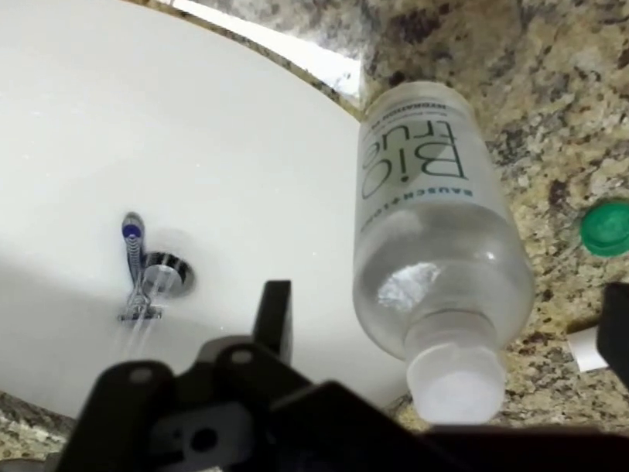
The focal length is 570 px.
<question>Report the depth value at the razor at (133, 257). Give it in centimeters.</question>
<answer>Estimated at 53.3 centimeters.</answer>
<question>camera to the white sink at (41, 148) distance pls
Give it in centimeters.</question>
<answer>I'd say 43.3 centimeters.</answer>
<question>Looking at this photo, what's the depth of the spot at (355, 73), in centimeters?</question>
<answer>26.7 centimeters.</answer>
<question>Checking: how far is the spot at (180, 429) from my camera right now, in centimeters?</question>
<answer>The camera is 11.0 centimeters from the spot at (180, 429).</answer>
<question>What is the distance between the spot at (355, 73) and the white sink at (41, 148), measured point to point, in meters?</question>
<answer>Straight line: 0.278 meters.</answer>
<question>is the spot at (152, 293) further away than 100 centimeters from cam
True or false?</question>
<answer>False.</answer>
